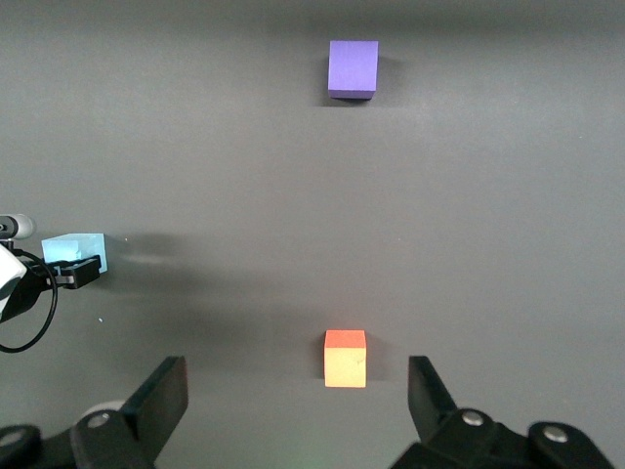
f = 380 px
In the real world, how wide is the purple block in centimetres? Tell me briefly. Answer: The estimated width of the purple block is 6.0 cm.
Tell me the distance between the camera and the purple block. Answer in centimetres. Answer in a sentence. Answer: The camera is separated from the purple block by 47.7 cm.
